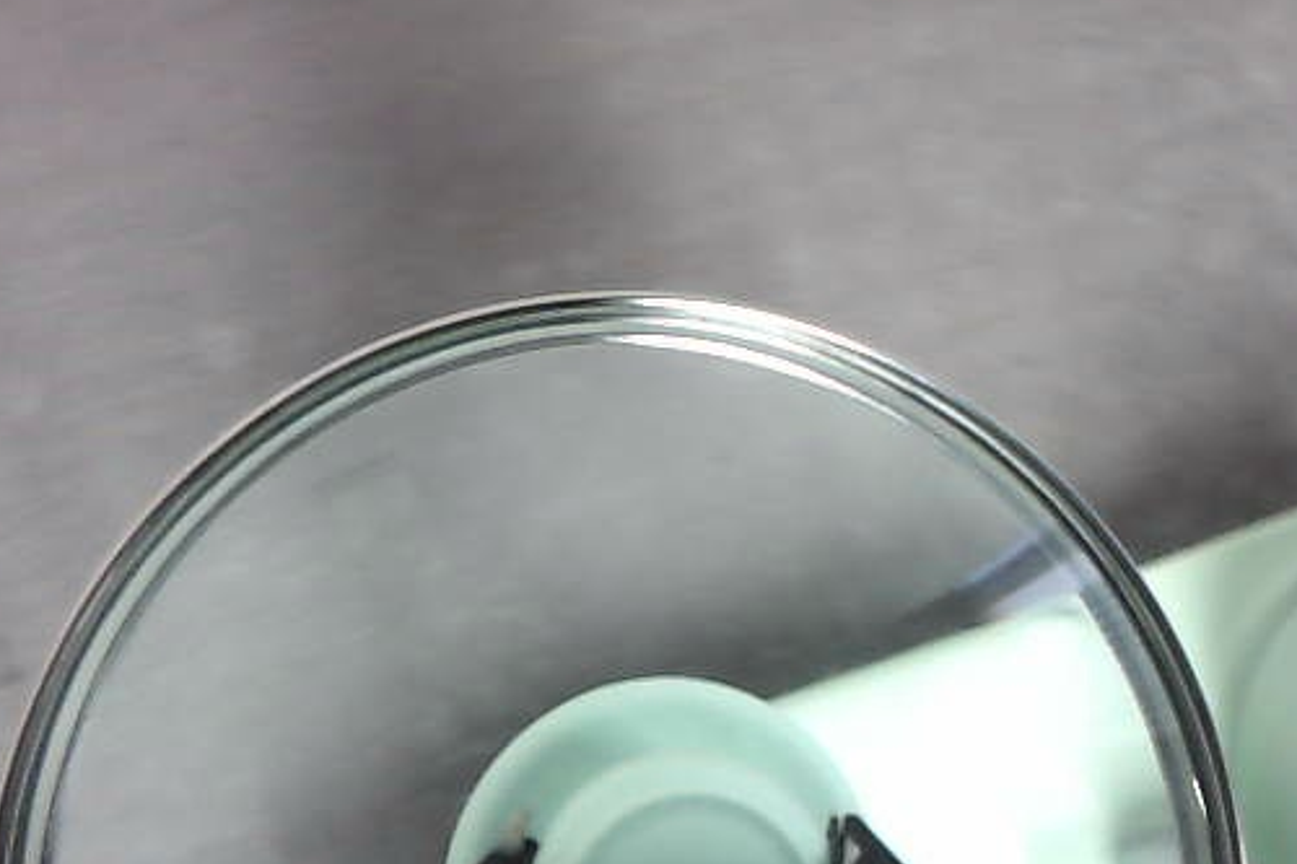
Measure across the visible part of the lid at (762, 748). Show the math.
Physical size ≈ 14.6 cm
Opposite edges: (19, 748), (1212, 748)
Size in pixels = 1212 - 19 = 1193 px
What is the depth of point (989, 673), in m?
0.29
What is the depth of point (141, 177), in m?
0.40
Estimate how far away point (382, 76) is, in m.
0.41
